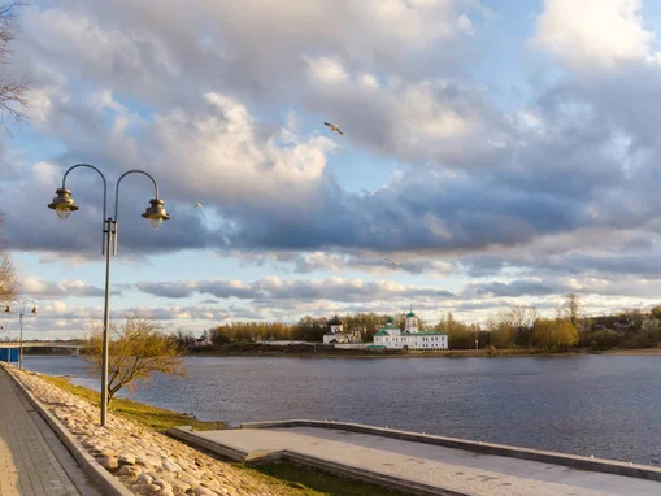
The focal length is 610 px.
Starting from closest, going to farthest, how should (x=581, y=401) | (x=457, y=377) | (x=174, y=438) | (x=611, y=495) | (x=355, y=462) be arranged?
(x=611, y=495) → (x=355, y=462) → (x=174, y=438) → (x=581, y=401) → (x=457, y=377)

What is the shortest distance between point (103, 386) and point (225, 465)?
437 centimetres

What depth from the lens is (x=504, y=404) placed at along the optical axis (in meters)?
44.3

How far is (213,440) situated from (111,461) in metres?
11.5

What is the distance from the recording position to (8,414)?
2074 cm

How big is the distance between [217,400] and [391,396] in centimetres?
1480

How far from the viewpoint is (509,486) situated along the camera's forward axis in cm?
1565

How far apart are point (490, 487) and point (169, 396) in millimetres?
43725

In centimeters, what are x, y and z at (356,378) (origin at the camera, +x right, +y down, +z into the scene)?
(338, 1690, 7863)

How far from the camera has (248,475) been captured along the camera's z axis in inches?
688

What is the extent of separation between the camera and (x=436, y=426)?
33.9 meters

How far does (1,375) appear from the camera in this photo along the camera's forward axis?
43.7 m

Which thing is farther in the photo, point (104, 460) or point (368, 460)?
point (368, 460)

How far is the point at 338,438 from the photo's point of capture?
24639mm

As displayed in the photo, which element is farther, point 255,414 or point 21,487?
point 255,414

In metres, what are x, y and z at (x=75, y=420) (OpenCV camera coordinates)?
(-7.73, 5.24, 18.70)

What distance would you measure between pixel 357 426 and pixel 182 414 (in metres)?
16.3

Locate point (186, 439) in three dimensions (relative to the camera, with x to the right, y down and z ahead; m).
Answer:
(-5.80, 7.72, 24.65)

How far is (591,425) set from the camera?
33987 millimetres

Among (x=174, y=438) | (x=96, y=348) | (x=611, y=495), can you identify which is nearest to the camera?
(x=611, y=495)

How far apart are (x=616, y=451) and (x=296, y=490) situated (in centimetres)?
1716

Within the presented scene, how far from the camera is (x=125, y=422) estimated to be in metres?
22.5

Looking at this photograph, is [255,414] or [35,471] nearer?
[35,471]
